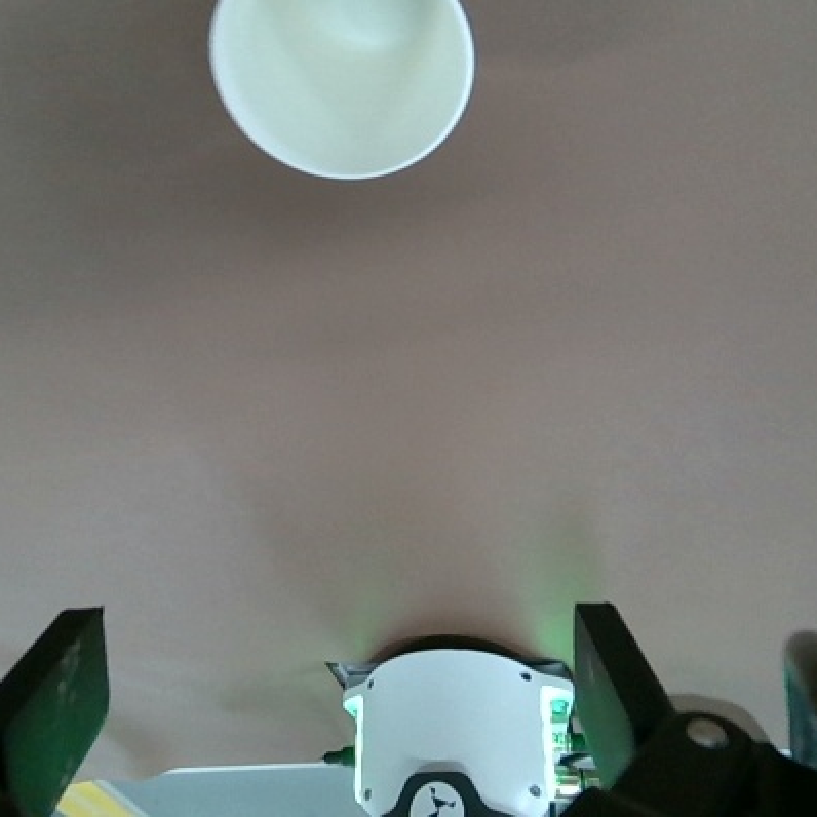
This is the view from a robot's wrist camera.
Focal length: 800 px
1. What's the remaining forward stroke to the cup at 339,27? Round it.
About 6 inches.
